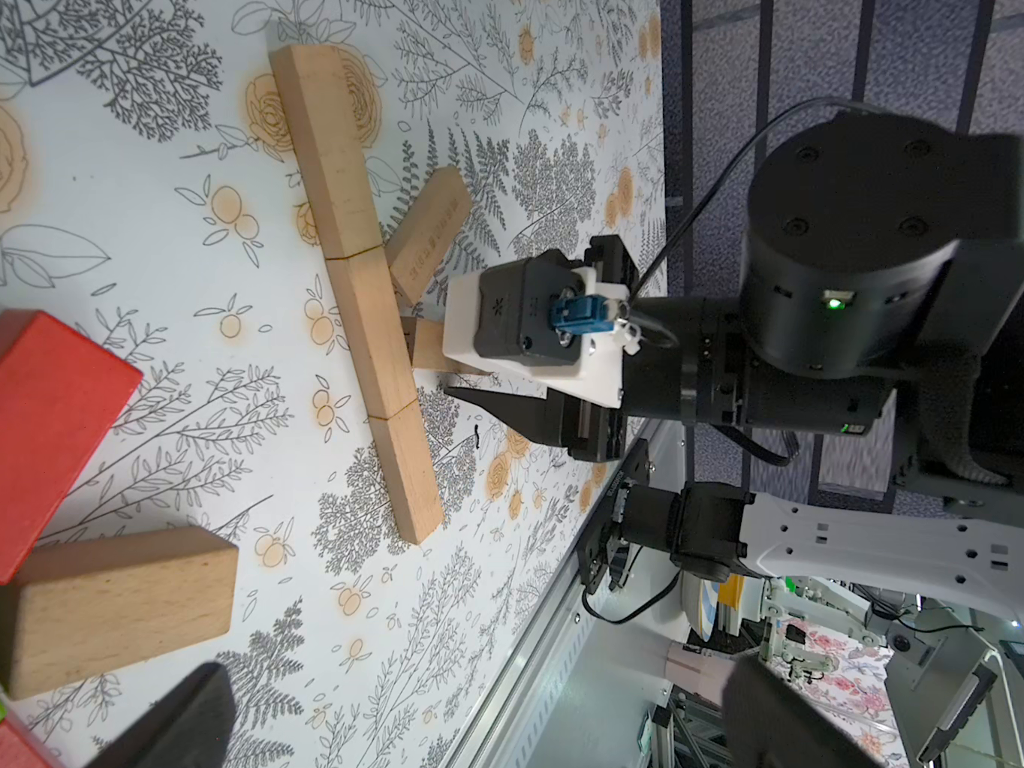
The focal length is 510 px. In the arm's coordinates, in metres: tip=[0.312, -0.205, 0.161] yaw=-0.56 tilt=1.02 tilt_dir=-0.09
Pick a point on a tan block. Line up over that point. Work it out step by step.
Tan block: pixel (109, 601)
Where the gripper would land: (173, 553)
Offset right in the image ≈ -0.019 m
Offset up in the image ≈ -0.007 m
Image right, in the arm's axes = (cos(yaw), sin(yaw)) = (cos(-0.56), sin(-0.56)) = (0.847, -0.531)
Image up, in the arm's axes = (-sin(yaw), cos(yaw)) = (0.531, 0.847)
Move = offset right × image right + offset up × image up = -0.019 × (0.847, -0.531) + (-0.007) × (0.531, 0.847) = (-0.020, 0.004) m
Target = tip + move = (0.312, -0.205) + (-0.020, 0.004) = (0.292, -0.201) m
Length of the move = √((-0.020)² + 0.004²) = 0.02040 m
Lined up to begin with (within 0.02 m)? 0.02040 ≥ 0.02, so no
